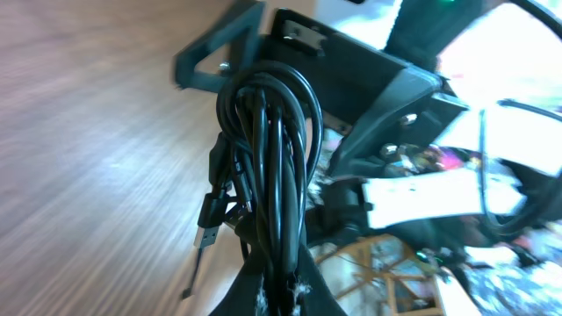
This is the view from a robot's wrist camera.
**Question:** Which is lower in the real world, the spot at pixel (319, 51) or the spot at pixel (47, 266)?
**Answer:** The spot at pixel (47, 266)

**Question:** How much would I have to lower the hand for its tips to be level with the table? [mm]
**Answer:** 238 millimetres

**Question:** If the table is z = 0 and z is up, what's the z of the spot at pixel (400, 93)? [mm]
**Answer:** 289 millimetres

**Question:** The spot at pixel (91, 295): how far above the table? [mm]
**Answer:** 0 millimetres

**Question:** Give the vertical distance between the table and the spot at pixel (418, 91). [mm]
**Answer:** 296 millimetres

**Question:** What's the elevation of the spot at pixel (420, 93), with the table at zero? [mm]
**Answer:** 297 millimetres

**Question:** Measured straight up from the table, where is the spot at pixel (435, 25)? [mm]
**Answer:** 327 millimetres

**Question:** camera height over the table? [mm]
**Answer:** 298 millimetres

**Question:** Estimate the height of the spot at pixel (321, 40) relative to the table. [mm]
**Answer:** 260 millimetres

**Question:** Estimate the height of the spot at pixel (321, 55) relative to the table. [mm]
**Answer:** 256 millimetres

